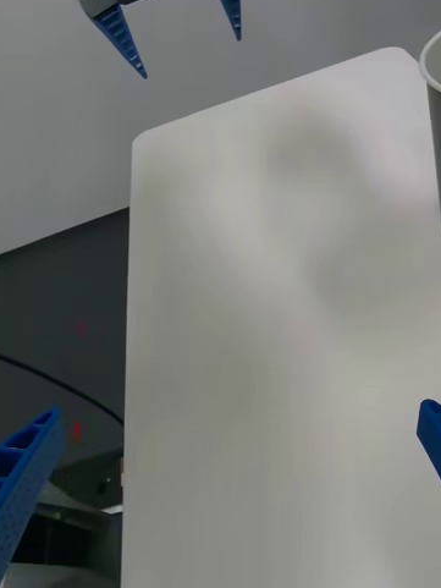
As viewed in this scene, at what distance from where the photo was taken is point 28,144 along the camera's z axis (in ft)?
6.129

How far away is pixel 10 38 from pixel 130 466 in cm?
161.3

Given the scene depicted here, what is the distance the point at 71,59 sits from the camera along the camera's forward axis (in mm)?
1673

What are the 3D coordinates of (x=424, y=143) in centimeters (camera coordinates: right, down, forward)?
(32.4, -23.9, 73.8)

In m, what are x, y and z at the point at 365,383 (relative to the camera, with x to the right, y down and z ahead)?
(0.158, 0.096, 0.515)

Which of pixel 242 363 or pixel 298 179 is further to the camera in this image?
pixel 298 179

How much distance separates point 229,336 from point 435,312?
250 millimetres

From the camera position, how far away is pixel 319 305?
603 millimetres

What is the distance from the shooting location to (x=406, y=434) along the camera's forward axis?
1.526 feet

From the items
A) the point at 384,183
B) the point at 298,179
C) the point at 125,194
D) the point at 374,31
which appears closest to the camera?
the point at 384,183

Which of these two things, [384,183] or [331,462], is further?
[384,183]

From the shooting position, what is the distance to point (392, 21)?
1727mm

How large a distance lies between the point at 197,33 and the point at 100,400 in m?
1.289

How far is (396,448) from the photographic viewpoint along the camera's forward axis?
461 mm

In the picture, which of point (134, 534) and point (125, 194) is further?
point (125, 194)

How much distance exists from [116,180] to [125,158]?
11.2 centimetres

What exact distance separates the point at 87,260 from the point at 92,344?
0.455 meters

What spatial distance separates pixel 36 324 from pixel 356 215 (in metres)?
1.481

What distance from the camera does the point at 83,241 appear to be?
6.883ft

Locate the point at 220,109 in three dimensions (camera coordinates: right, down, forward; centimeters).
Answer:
(0.0, -39.4, 101.2)

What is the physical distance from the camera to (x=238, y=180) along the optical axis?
82.6cm

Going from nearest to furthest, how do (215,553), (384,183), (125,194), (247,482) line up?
(215,553), (247,482), (384,183), (125,194)

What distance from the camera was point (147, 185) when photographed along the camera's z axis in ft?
2.953
